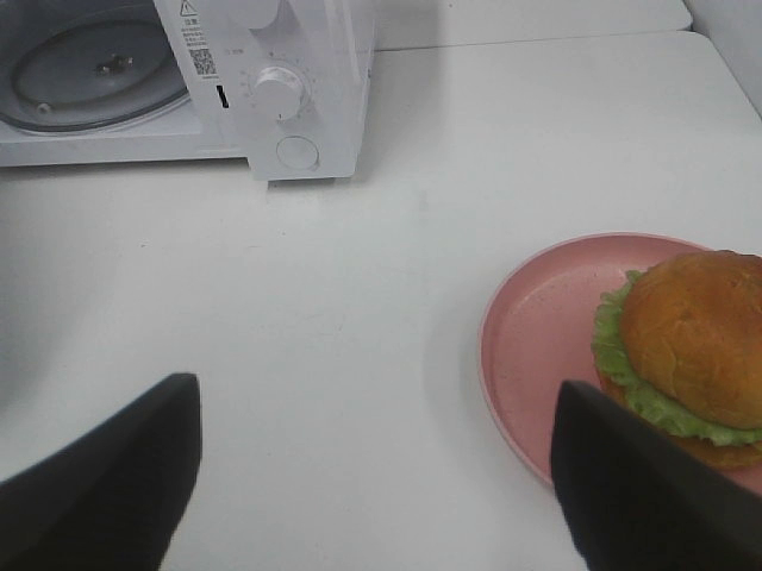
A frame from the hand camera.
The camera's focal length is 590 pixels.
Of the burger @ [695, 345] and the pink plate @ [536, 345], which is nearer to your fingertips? The burger.
